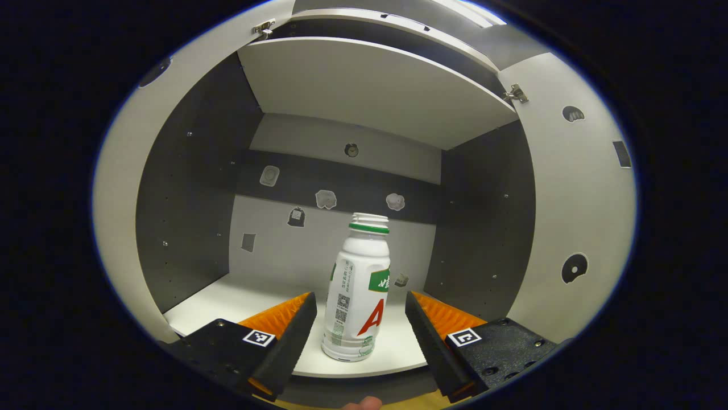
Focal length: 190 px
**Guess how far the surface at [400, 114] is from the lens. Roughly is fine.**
approx. 321mm

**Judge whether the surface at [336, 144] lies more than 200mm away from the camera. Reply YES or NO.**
YES

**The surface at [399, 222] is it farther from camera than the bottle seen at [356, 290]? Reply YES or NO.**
YES

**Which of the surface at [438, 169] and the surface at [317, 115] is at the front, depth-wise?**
the surface at [317, 115]

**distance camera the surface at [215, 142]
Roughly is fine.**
approx. 195mm

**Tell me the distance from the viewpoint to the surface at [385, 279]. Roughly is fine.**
approx. 144mm

